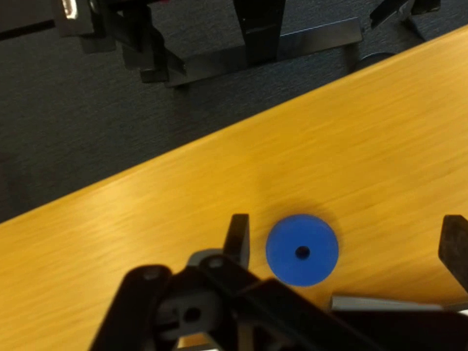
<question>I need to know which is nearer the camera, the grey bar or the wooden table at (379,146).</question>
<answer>wooden table</answer>
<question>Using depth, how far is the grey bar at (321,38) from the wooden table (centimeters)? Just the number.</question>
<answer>98.6</answer>
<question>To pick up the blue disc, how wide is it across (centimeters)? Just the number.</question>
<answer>3.6</answer>
